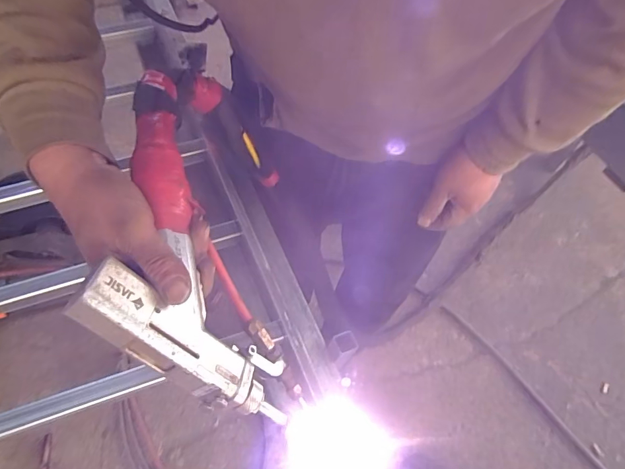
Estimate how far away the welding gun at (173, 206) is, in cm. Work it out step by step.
Opposite edges: (159, 71), (236, 409)
True size ≈ 27.4 cm
Size in pixels = √((236 − 159)² + (409 − 71)²) = 347 px
Focal length ≈ 420 px
Distance = focal length × true size / size in pixels = 420 × 27.4 / 347 = 33.2 cm
